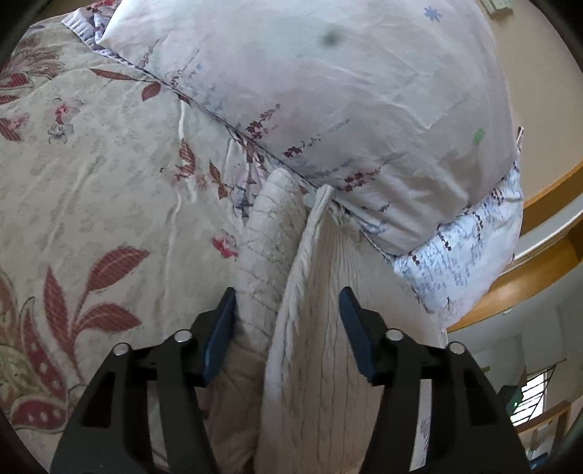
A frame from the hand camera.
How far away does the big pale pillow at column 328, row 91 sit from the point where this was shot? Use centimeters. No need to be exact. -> 13
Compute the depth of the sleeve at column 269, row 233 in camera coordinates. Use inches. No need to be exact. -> 5
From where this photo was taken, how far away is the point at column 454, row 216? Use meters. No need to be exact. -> 0.31
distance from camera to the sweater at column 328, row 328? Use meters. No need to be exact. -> 0.16
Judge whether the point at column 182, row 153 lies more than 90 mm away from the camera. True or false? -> True
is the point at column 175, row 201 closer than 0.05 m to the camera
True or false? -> False
